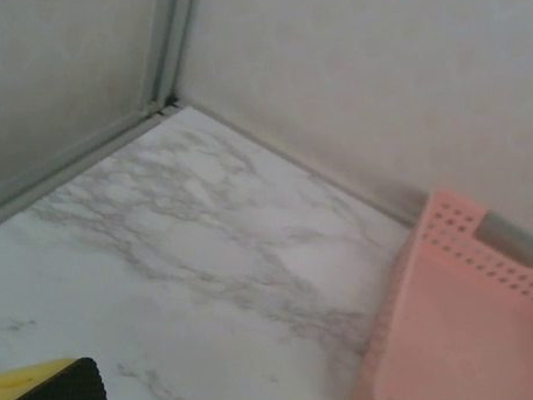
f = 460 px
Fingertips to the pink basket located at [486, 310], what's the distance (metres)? 0.447 m
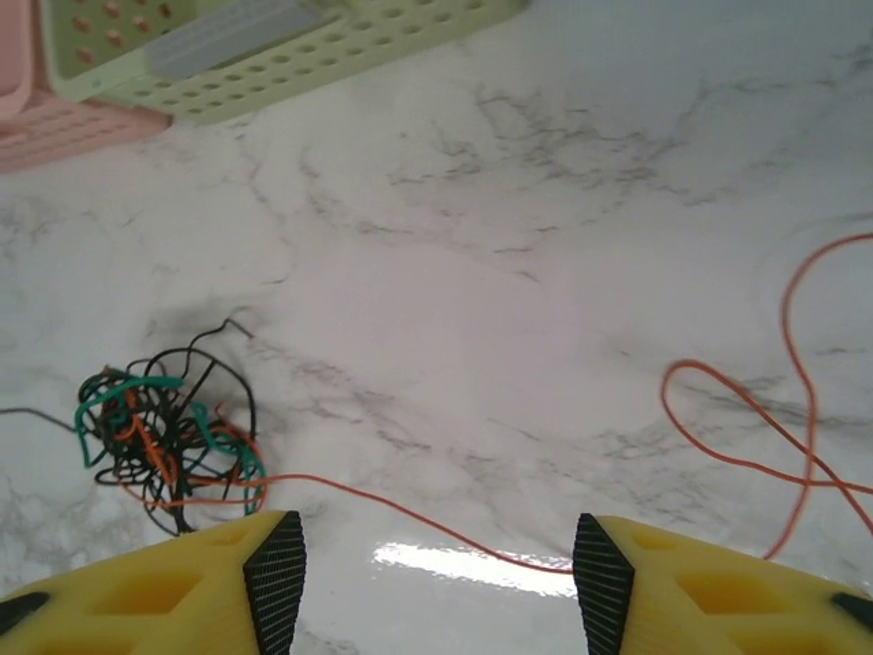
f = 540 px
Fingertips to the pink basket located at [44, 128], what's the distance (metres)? 0.336 m
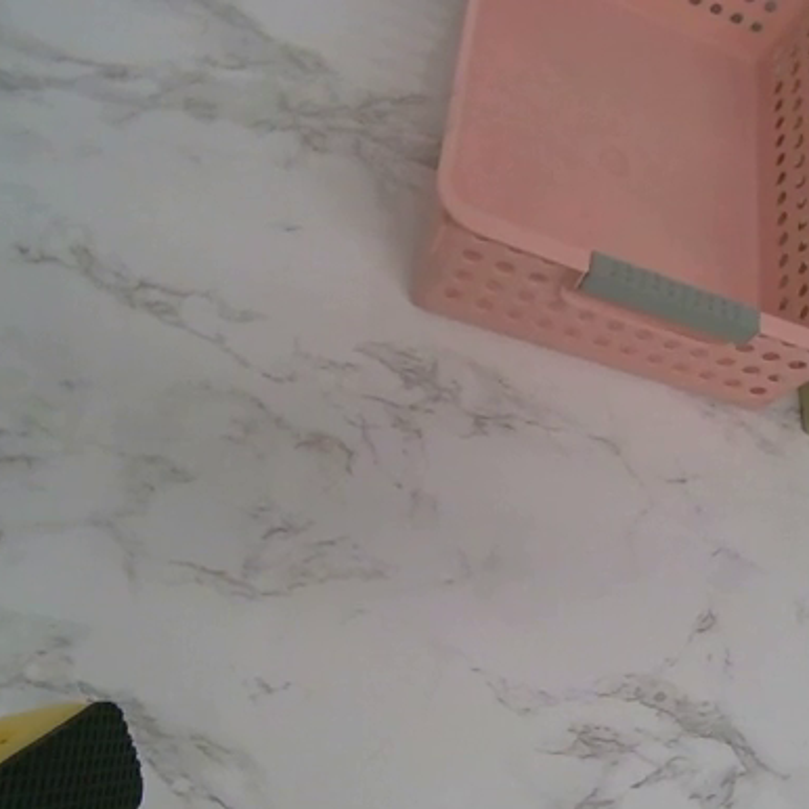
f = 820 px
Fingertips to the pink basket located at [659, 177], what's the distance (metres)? 0.438 m
